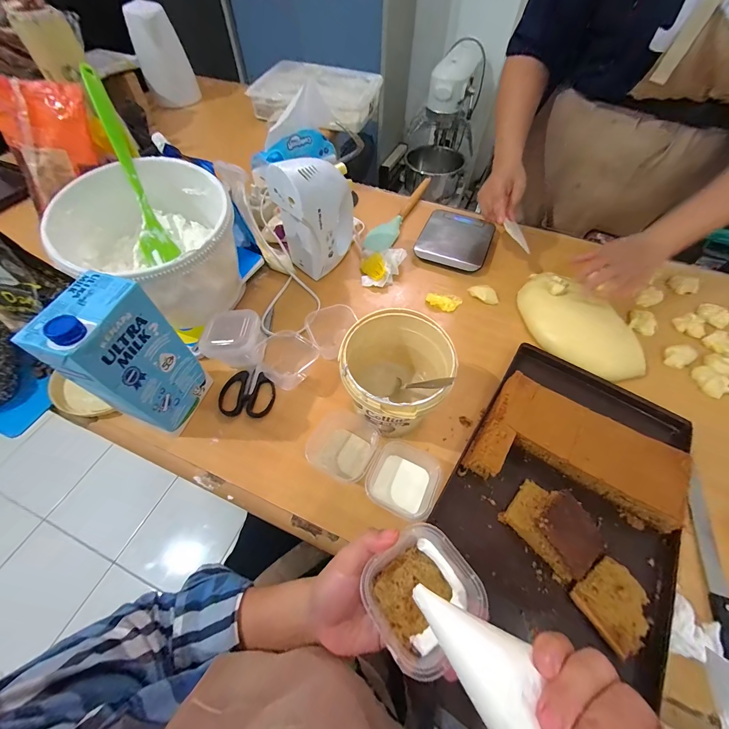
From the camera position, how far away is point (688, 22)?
394 millimetres

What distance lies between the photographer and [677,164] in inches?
20.65

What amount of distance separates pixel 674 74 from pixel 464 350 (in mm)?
470

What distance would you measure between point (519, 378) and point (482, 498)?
165mm

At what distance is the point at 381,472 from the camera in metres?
0.39

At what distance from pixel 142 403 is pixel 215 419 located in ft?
0.36

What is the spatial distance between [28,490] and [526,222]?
1989 millimetres

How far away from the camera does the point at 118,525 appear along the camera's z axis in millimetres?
1680

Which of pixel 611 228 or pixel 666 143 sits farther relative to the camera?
pixel 611 228

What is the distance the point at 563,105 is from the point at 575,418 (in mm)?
590

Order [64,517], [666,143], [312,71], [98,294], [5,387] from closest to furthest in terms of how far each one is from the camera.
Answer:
1. [98,294]
2. [5,387]
3. [666,143]
4. [312,71]
5. [64,517]

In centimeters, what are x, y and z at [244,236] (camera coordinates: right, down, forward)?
(-21.7, -23.2, 56.3)

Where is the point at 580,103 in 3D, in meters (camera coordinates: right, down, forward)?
(0.390, -0.471, 0.561)

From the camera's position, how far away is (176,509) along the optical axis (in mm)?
1116

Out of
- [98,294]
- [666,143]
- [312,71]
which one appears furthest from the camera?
[312,71]

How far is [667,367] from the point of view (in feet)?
1.62

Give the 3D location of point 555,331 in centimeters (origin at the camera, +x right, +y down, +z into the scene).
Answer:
(31.1, -5.4, 50.8)

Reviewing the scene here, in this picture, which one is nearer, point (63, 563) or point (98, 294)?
point (98, 294)

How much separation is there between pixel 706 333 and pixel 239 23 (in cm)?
251.4

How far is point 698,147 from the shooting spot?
50.7cm

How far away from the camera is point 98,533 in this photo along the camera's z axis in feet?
5.33

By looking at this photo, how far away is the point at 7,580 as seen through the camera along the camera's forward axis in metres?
1.25
